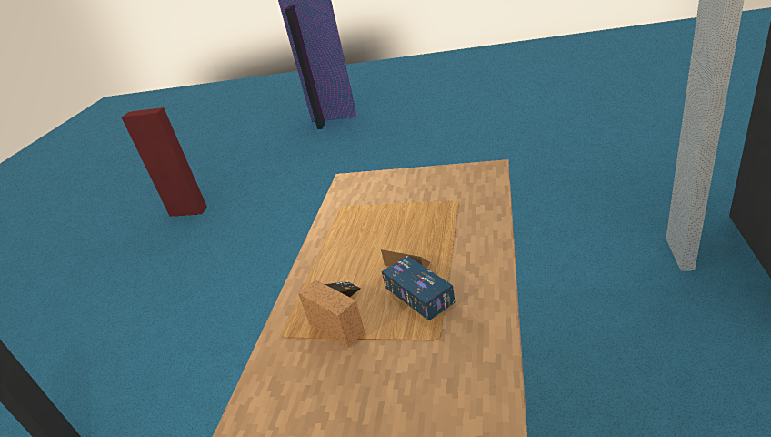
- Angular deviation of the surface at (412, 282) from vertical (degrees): 90°
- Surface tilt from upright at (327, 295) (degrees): 90°
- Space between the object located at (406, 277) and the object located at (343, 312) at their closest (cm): 11.5cm
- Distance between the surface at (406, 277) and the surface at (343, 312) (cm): 18.5cm
